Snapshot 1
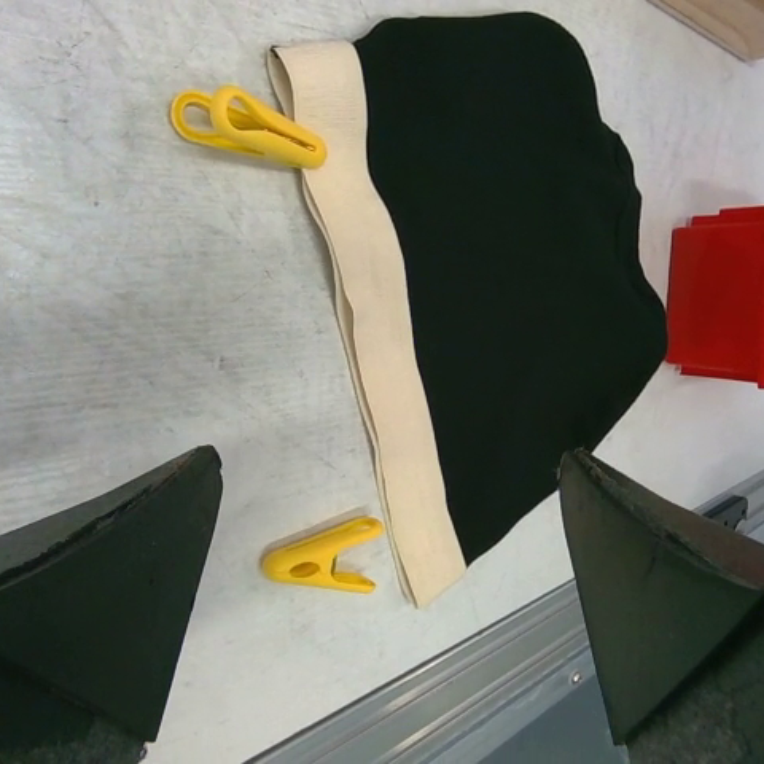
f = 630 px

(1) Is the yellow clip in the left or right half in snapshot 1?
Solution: Left.
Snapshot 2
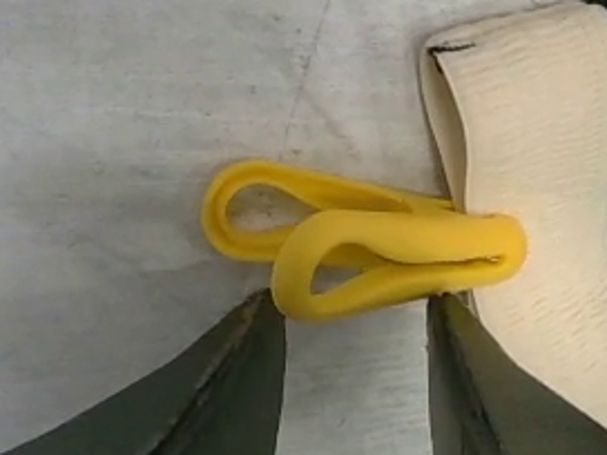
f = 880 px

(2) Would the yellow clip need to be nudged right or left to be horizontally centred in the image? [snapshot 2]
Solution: Left.
